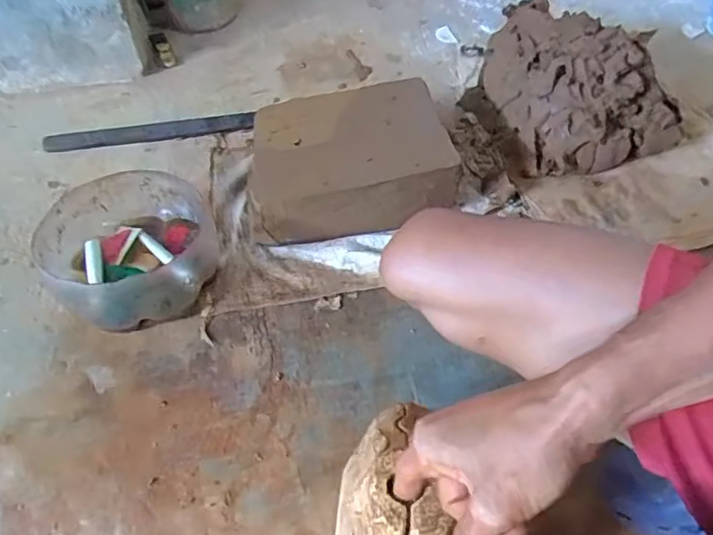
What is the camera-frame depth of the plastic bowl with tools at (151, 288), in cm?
84.2
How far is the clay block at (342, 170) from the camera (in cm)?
96.5
